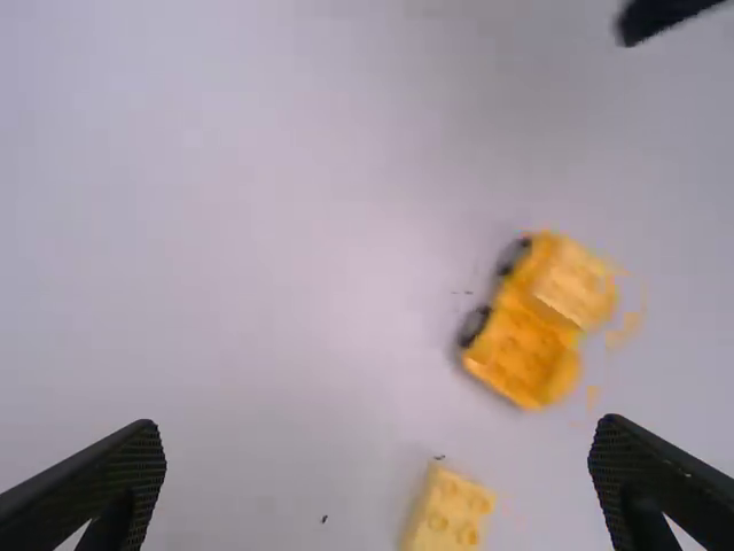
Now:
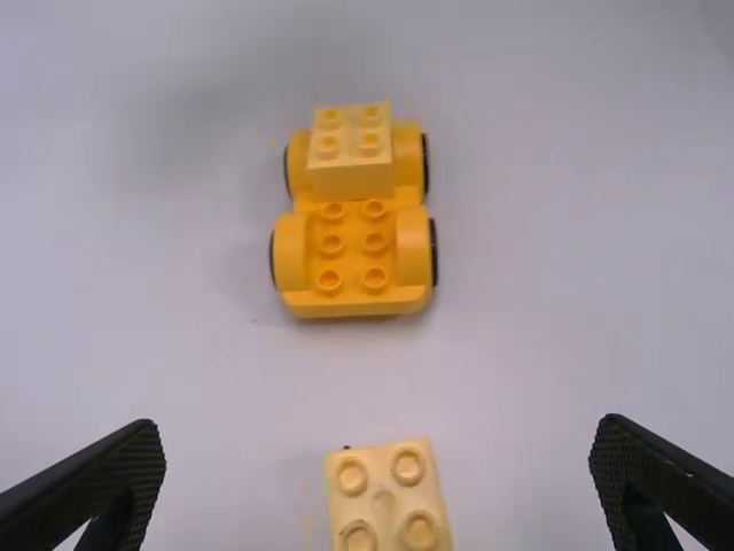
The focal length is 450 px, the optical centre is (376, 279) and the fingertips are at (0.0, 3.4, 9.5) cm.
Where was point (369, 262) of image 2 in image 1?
[523, 370]
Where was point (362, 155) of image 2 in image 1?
[569, 310]
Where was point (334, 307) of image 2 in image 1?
[487, 382]
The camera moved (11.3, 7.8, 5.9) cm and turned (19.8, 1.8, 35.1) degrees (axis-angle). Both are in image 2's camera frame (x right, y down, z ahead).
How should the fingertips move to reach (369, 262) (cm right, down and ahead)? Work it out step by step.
In image 1: (523, 370)
Lens distortion: small
Without the rotation = (523, 370) rotated by (-19.8, -1.8, -35.1) degrees = (598, 425)
Parallax in x = 598 - 369 = 229 px
Pixels from centre = 598 - 376 = 222 px
Depth = (focal length * move right - pixels from centre * move ahead) / parallax = (450 * 11.3 - 222 * 5.9) / 229 = (5085 - 1309.8) / 229 = 3775.2 / 229 = 16.5 cm
Right of the camera = (x - centre x) * depth / focal length = (369 - 376) * 16.5 / 450 = -0.3 cm
Down from the camera = (y - centre y) * depth / focal length = (262 - 279) * 16.5 / 450 = -0.6 cm
Offset = (right, down, depth) - fingertips = (-0.3, -0.6, 16.5) - (0.0, 3.4, 9.5) = (-0.3, -4.0, 7.0) cm
Would closing now pinch that exact spot? no
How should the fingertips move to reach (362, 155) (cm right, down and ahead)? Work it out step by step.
In image 1: (569, 310)
Lens distortion: small
Without the rotation = (569, 310) rotated by (-19.8, -1.8, -35.1) degrees = (589, 344)
Parallax in x = 589 - 362 = 227 px
Pixels from centre = 589 - 376 = 213 px
Depth = (focal length * move right - pixels from centre * move ahead) / parallax = (450 * 11.3 - 213 * 5.9) / 227 = (5085 - 1256.7) / 227 = 3828.3 / 227 = 16.9 cm
Right of the camera = (x - centre x) * depth / focal length = (362 - 376) * 16.9 / 450 = -0.5 cm
Down from the camera = (y - centre y) * depth / focal length = (155 - 279) * 16.9 / 450 = -4.7 cm
Offset = (right, down, depth) - fingertips = (-0.5, -4.7, 16.9) - (0.0, 3.4, 9.5) = (-0.5, -8.1, 7.4) cm
Would closing now pinch that exact spot? no
